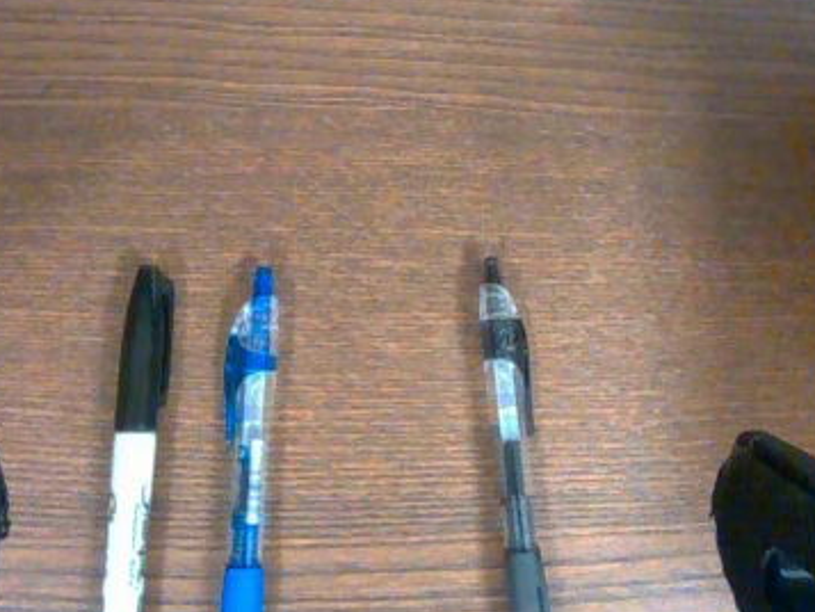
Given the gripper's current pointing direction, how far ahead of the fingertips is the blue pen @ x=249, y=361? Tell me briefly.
Roughly 0.112 m ahead of the tips.
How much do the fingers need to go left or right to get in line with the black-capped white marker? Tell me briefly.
Maybe 0.068 m left.
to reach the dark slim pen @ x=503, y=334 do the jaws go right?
yes
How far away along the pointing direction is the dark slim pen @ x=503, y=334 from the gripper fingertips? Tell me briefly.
Looks like 0.121 m.
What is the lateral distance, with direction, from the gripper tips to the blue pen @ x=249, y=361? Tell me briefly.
0.036 m left, more or less.
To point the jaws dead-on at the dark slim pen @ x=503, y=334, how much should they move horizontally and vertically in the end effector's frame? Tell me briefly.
You'd move 0.042 m right and 0.063 m down.
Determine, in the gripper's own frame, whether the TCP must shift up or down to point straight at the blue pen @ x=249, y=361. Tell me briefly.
Move the gripper down.
